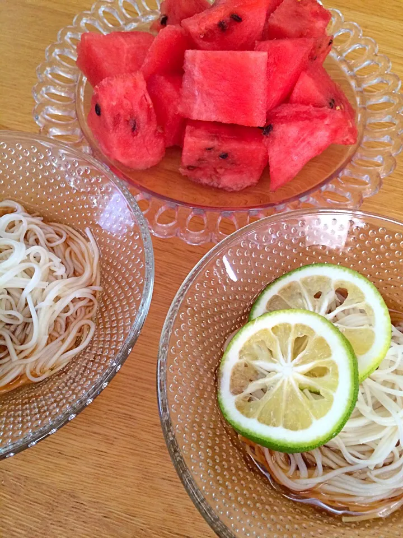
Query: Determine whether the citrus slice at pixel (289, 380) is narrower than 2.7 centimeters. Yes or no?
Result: No.
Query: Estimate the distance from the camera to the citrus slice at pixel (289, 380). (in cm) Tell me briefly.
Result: Depth: 25.0 centimeters.
